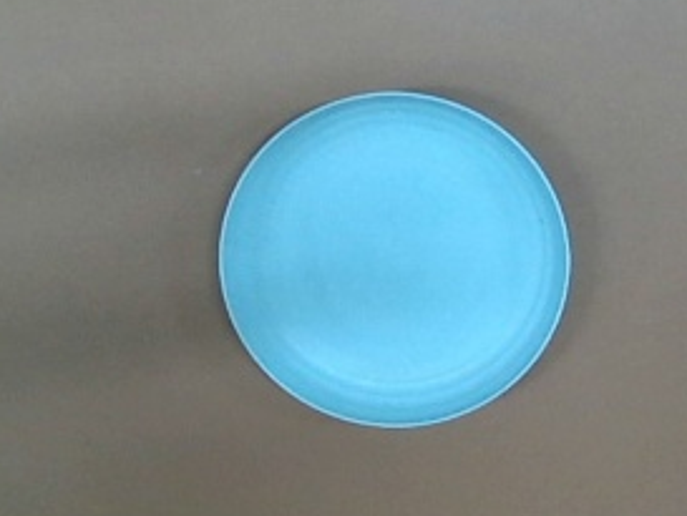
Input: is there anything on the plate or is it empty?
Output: the plate is empty.
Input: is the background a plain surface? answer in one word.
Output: yes
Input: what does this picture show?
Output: a round, light blue plate with a thin pale rim sitting on a plain brownish-grey surface.
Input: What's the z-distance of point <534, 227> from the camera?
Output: 56.4 centimeters
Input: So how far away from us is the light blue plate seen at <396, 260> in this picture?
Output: 58.1 centimeters
